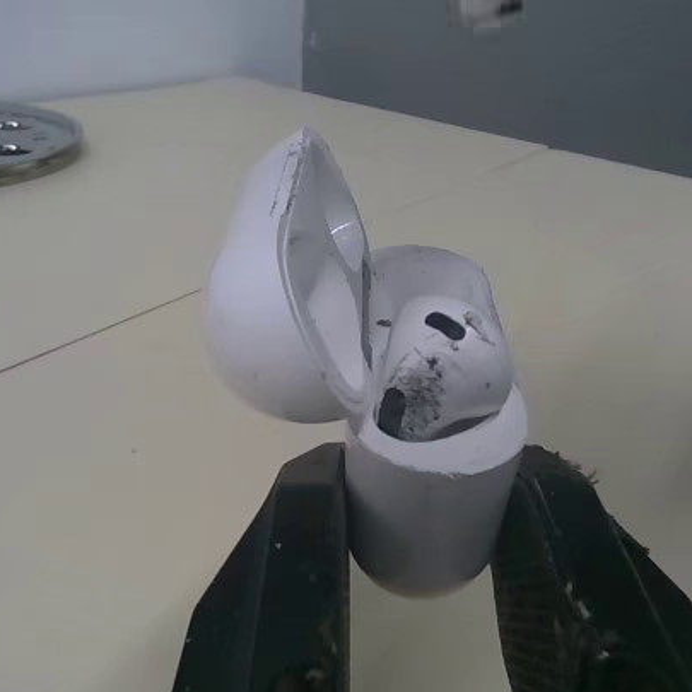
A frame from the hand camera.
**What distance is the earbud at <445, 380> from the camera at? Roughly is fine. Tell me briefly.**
The z-distance from the camera to the earbud at <445, 380> is 7 centimeters.

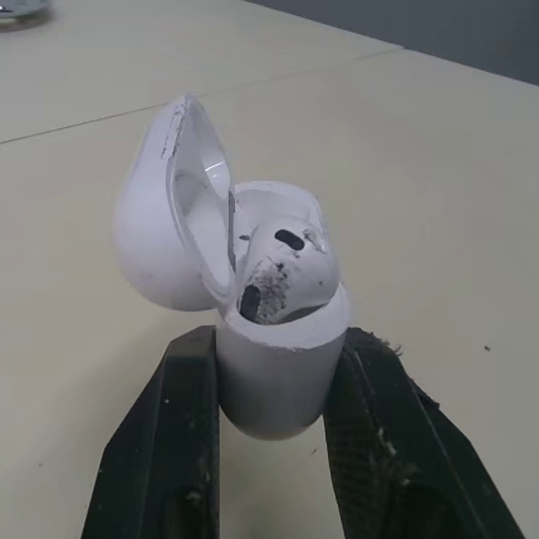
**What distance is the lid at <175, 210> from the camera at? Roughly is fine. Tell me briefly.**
The z-distance from the camera to the lid at <175, 210> is 7 centimeters.

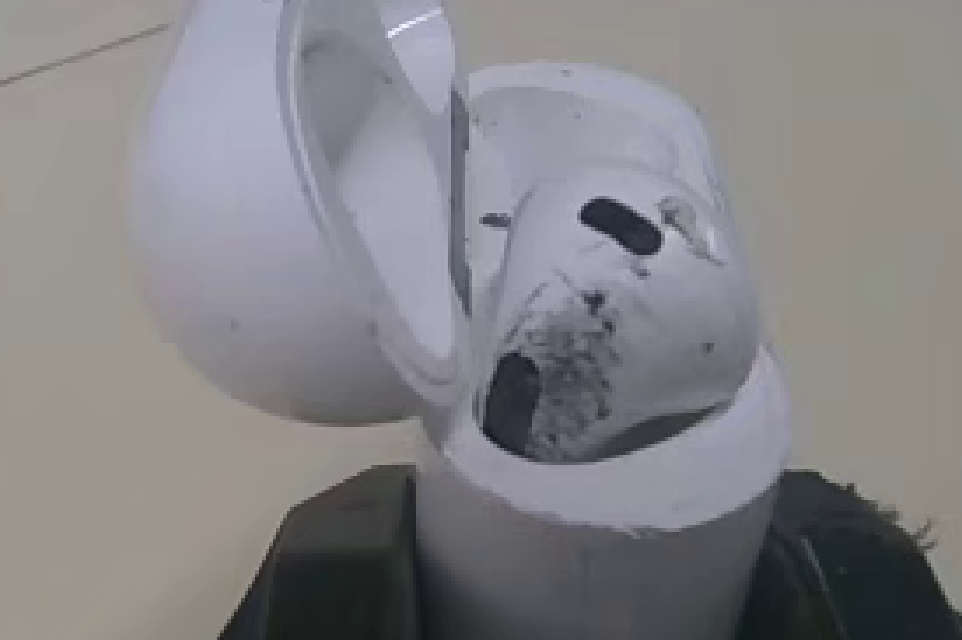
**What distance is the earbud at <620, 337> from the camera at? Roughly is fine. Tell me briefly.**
The z-distance from the camera to the earbud at <620, 337> is 7 centimeters.

